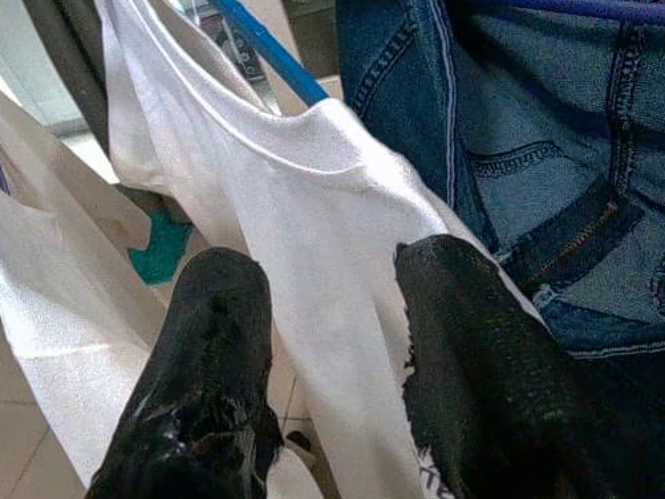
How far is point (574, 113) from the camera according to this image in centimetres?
26.2

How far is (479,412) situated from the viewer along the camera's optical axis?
6.5 centimetres

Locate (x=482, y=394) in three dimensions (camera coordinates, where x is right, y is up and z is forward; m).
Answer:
(0.018, -0.017, 0.065)

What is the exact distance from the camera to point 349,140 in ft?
0.363

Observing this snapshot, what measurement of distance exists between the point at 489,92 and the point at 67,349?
0.229 metres

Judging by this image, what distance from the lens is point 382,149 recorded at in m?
0.110

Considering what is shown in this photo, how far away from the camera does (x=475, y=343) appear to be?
69mm

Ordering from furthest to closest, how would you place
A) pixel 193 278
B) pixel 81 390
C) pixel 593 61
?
pixel 593 61
pixel 81 390
pixel 193 278

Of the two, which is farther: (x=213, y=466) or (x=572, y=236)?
(x=572, y=236)

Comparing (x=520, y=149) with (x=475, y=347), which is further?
(x=520, y=149)

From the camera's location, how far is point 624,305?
10.40 inches

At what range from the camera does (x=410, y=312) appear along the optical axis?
0.332 ft

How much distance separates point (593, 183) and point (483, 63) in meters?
0.082

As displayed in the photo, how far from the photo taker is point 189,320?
0.072m

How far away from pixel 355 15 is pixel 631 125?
15.9 cm

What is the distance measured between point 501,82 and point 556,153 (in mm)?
46

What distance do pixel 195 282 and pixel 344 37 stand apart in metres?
0.278

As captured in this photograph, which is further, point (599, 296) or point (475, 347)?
point (599, 296)

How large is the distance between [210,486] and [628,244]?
0.262m

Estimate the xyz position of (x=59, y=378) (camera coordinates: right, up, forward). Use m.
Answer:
(-0.091, -0.043, 0.175)

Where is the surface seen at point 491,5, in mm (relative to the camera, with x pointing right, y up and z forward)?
(74, 113, 249)

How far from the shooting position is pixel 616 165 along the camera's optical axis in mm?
265

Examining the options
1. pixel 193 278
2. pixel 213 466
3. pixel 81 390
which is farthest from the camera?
pixel 81 390
